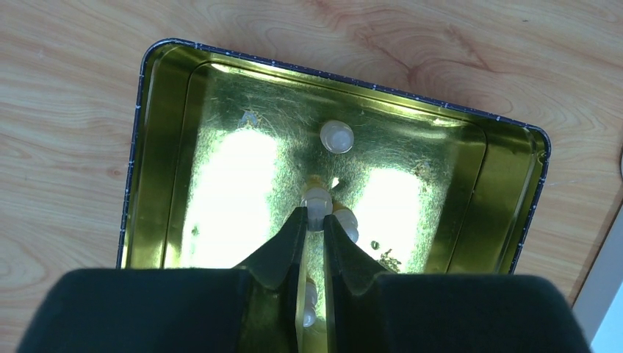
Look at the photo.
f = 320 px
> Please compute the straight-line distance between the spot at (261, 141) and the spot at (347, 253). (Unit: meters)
0.102 meters
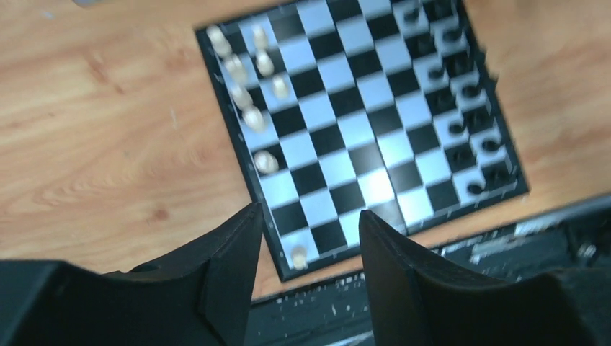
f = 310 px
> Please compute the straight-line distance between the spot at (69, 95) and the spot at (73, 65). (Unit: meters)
0.033 meters
